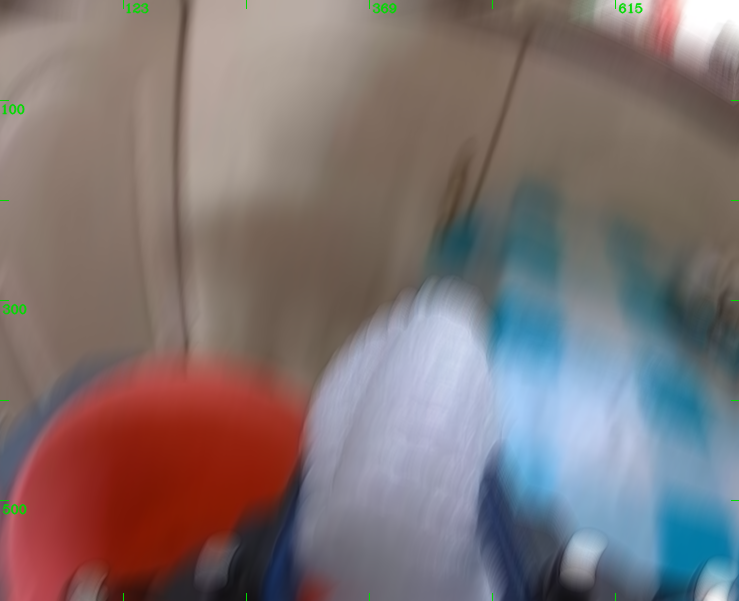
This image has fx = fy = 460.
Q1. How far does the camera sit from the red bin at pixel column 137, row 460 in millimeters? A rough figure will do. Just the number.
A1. 294

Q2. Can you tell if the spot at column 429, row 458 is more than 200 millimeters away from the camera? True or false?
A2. False

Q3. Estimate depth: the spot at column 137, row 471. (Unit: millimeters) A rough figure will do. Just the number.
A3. 298

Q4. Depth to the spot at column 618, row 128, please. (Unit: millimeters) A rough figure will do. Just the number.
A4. 424

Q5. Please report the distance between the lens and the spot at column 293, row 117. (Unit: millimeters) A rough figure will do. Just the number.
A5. 536

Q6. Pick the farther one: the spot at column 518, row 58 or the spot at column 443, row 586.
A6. spot at column 518, row 58

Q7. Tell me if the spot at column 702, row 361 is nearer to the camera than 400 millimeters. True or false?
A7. True

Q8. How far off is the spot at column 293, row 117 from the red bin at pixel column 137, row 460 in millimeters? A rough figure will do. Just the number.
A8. 426

